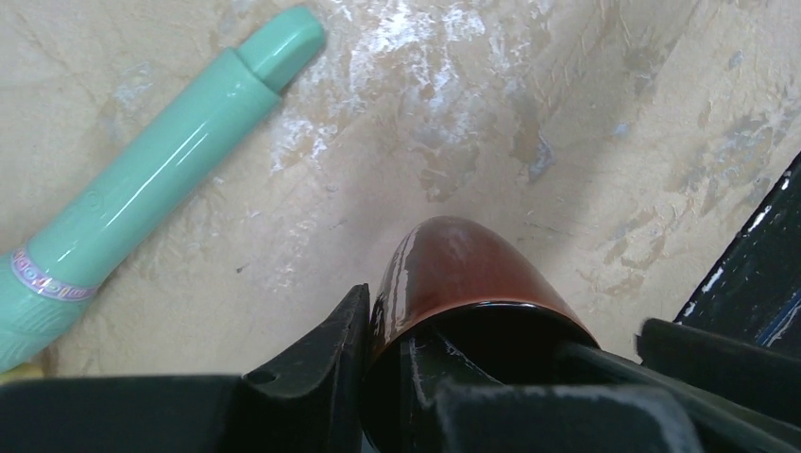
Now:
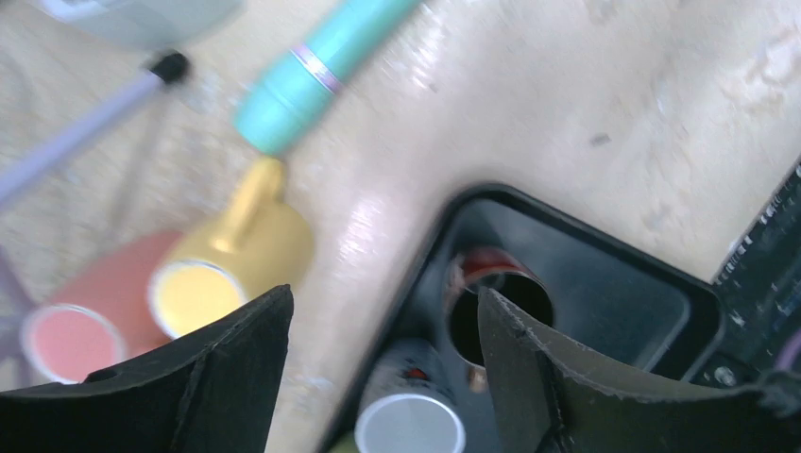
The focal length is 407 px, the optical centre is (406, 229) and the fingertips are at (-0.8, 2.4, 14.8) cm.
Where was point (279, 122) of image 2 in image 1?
[2, 355]
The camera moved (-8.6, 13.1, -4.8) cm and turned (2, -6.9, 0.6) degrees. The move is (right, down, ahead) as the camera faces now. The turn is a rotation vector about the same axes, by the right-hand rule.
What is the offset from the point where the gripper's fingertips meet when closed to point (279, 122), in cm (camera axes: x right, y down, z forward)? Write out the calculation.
Match in image 1: (2, 355)
Lens distortion: small
Corrected for the turn = (2, 355) rotated by (-2, 6.9, -0.6) degrees = (87, 361)
Shift in y = 361 − 122 = 239 px
Pixels from centre = 361 − 229 = 132 px
Depth = (focal length × move down − pixels from centre × move ahead) ÷ shift = (407 × 13.1 − 132 × (-4.8)) ÷ 239 = (5331.7 − (-633.6)) ÷ 239 = 5965.3 ÷ 239 = 25.0 cm
Right of the camera = (x − centre x) × depth ÷ focal length = (279 − 406) × 25.0 ÷ 407 = -7.8 cm
Down from the camera = (y − centre y) × depth ÷ focal length = (122 − 229) × 25.0 ÷ 407 = -6.6 cm
From the fingertips = (right, down, depth) − fingertips = (-7.8, -6.6, 25.0) − (-0.8, 2.4, 14.8) = (-7.0, -9.0, 10.2) cm
Between the fingers? no
